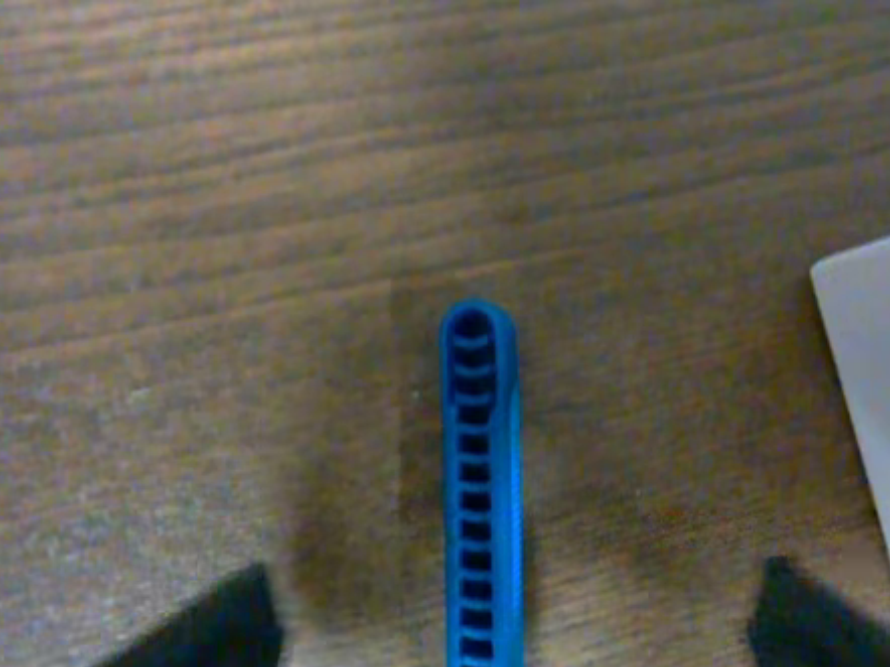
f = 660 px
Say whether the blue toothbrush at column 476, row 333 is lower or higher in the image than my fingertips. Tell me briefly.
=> The blue toothbrush at column 476, row 333 is higher in the image.
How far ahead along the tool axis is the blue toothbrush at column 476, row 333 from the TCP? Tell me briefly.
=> Approximately 2.6 cm.
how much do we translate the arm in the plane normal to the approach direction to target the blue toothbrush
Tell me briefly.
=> 0.6 cm left and 3.0 cm up, roughly.
